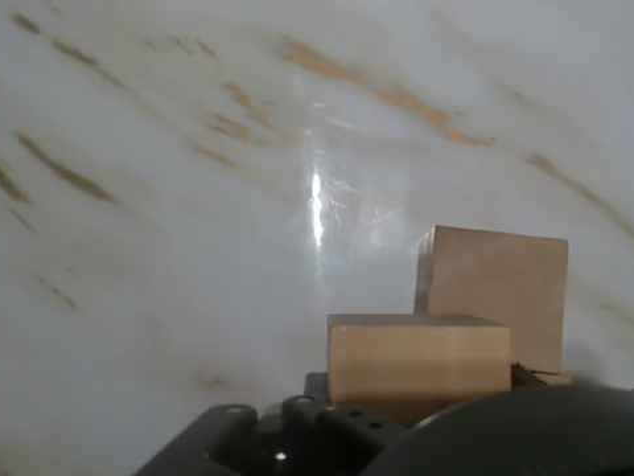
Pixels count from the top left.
> I want to know how far the point at (217, 323) is from the point at (394, 45). Answer in centimetres. Roughly is fine. Digits only.
18
> Please report the distance between the lens and the point at (457, 253). Answer in centimetres. Roughly is fine. Digits only.
26
> What distance separates the point at (217, 323) from the camera, in centimetres? Roughly is fine. Digits only.
33
> Looking at this photo, what's the depth of the point at (101, 93), in centimetres? Roughly is fine. Digits only.
34
